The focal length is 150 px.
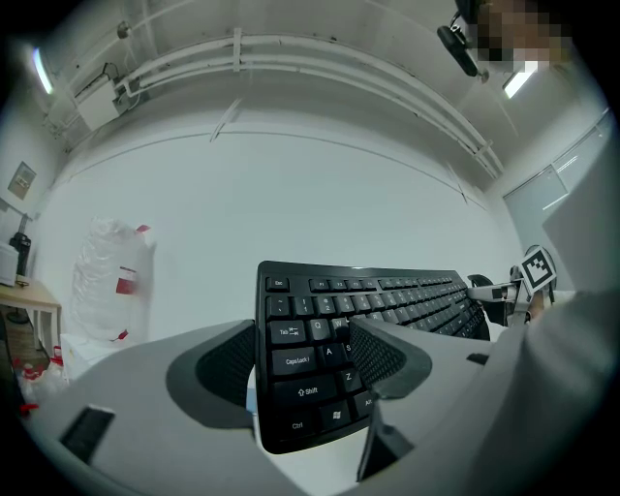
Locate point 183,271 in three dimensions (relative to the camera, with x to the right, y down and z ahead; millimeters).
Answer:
(-543, 107, 514)

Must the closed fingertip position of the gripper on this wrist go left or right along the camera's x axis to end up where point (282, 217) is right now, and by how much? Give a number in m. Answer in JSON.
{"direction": "left", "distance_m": 0.136}

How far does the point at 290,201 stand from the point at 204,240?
447mm

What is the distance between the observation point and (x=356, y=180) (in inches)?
34.01

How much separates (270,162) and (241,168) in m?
0.174

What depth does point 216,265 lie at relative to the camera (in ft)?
1.809

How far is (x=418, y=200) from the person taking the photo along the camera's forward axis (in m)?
0.951

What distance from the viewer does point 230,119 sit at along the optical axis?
3.019 feet

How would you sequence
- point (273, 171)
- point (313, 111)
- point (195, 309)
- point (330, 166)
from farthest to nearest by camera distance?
1. point (313, 111)
2. point (330, 166)
3. point (273, 171)
4. point (195, 309)

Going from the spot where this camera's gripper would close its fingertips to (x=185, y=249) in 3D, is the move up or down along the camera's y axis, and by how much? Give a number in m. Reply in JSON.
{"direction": "up", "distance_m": 0.042}

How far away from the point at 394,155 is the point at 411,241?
0.889 metres

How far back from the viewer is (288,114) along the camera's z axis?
1.093 metres

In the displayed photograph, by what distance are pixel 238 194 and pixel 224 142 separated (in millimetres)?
512

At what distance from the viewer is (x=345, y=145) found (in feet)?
3.252

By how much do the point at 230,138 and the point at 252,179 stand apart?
1.601 feet

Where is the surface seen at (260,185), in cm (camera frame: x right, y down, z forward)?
(-26.1, -32.6, 71.9)

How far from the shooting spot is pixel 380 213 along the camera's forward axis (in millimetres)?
809

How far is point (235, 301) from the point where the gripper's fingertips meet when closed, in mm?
531

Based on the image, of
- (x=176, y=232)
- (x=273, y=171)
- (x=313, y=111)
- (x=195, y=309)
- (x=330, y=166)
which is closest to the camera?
(x=195, y=309)

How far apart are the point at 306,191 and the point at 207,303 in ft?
2.318

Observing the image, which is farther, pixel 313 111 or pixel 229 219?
pixel 313 111

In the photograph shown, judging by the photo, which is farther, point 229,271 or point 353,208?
point 353,208

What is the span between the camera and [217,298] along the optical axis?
50.9 cm

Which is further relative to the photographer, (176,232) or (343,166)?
(343,166)

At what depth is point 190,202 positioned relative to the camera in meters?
0.619

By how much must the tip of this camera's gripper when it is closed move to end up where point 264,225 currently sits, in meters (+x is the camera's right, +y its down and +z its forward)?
(-0.211, -0.153, 0.540)

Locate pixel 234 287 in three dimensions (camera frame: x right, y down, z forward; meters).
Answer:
(-0.298, 0.161, 0.538)
